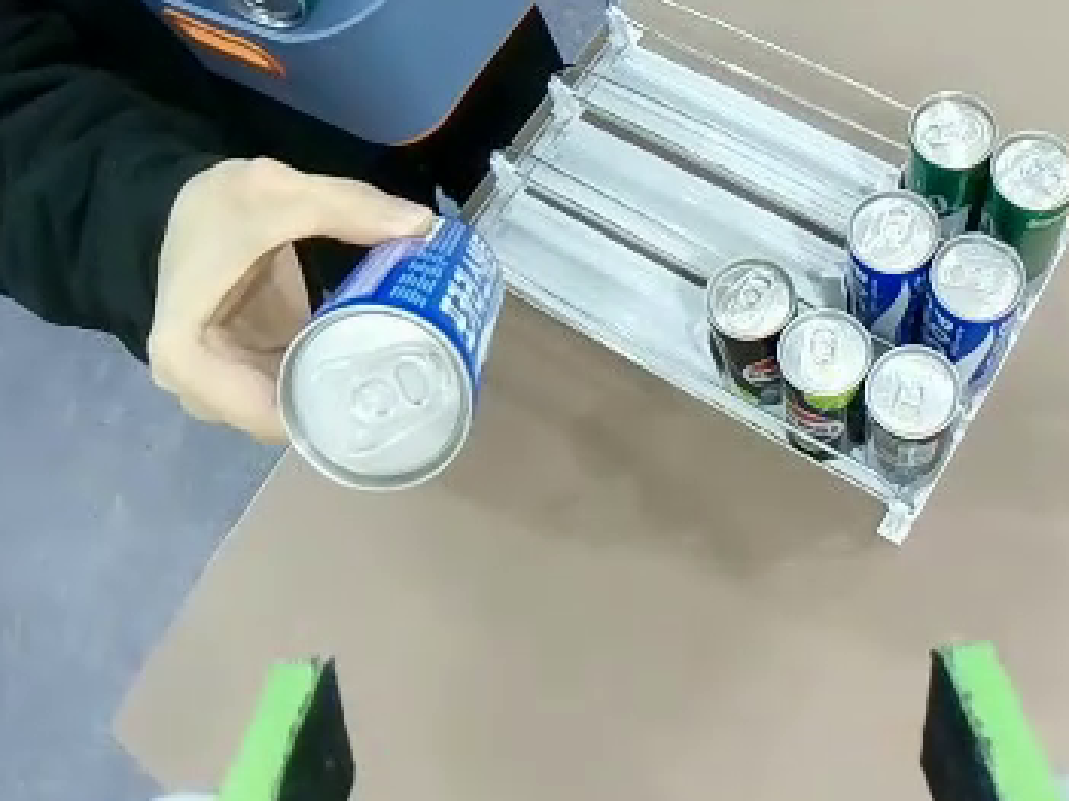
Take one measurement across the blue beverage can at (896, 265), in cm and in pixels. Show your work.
Real size ~ 4.3 cm
Endpoints: (848, 253), (924, 273)
Apparent size = sqrt((924 - 848)**2 + (273 - 253)**2) = 79 px
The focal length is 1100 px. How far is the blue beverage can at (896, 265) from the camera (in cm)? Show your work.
Depth = focal length * real size / apparent size = 1100 * 4.3 / 79 = 59.9 cm
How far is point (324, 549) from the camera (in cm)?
72.4
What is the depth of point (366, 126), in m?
0.506
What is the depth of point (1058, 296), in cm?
70.3
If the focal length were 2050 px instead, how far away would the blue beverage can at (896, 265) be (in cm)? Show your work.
Depth = focal length * real size / apparent size = 2050 * 4.3 / 79 = 111.6 cm
